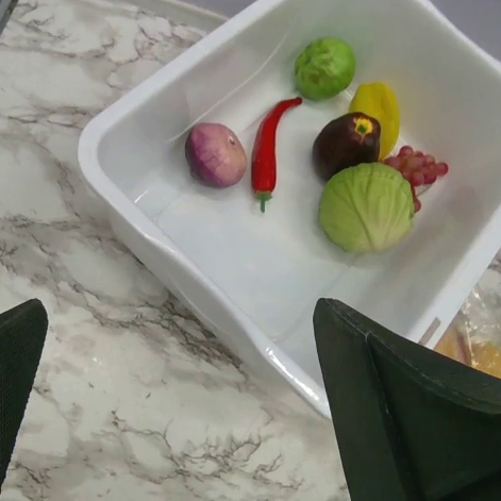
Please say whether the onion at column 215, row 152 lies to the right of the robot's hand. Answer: yep
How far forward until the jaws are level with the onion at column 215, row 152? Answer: Around 11.8 inches to go.
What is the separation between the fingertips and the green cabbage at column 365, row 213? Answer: 14.4 inches in a straight line.
